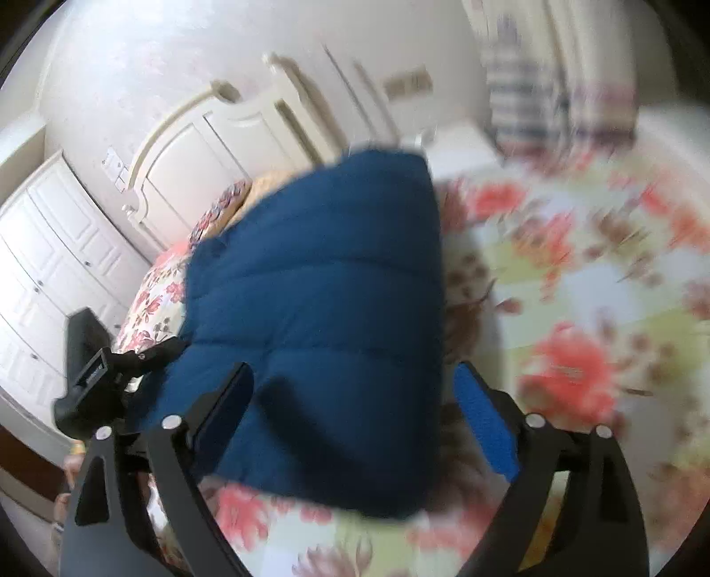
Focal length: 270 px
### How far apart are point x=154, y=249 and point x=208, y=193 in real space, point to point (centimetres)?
87.7

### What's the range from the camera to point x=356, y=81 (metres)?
0.756

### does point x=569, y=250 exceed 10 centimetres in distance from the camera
yes

